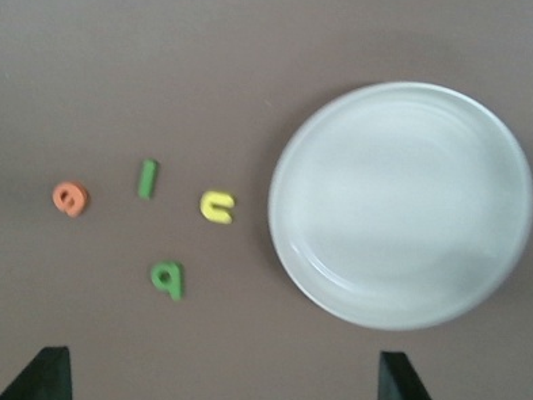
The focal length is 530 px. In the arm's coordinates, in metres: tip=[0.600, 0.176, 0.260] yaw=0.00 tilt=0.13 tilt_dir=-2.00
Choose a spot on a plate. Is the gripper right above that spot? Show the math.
Plate: pixel (403, 193)
Spot straight below the gripper: (264, 169)
Offset right in the picture ≈ 0.110 m
Offset up in the picture ≈ -0.018 m
Picture right, in the arm's axes = (cos(yaw), sin(yaw)) = (cos(0.00), sin(0.00)) = (1.000, 0.000)
Picture up, in the arm's axes = (-sin(yaw), cos(yaw)) = (0.000, 1.000)
Move = offset right * picture right + offset up * picture up = 0.110 * (1.000, 0.000) + (-0.018) * (0.000, 1.000) = (0.110, -0.018) m
New position = tip + move = (0.600, 0.176) + (0.110, -0.018) = (0.710, 0.158) m
Length of the move = sqrt(0.110^2 + (-0.018)^2) = 0.111 m
Lined up (within 0.02 m)? 0.111 >= 0.02, so no
